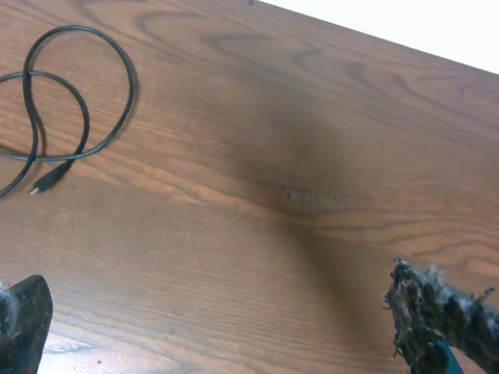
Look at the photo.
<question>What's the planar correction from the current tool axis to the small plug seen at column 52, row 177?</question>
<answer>19.0 cm to the left, 8.7 cm down.</answer>
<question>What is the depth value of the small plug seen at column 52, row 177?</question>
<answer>40.2 cm.</answer>
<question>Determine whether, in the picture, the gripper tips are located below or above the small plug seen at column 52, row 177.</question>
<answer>Below.</answer>
